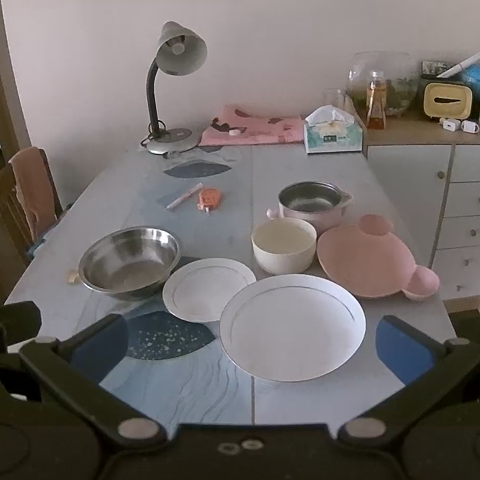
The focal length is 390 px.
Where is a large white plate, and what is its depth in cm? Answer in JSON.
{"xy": [293, 329], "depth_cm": 56.0}
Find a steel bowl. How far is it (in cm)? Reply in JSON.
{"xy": [129, 262], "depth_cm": 72.1}
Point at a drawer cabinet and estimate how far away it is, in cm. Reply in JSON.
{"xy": [476, 207], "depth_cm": 120.5}
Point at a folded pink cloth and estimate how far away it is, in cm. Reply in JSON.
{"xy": [252, 132], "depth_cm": 127.6}
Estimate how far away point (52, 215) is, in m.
1.412
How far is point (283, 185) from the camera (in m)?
0.952
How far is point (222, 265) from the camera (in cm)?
69.5
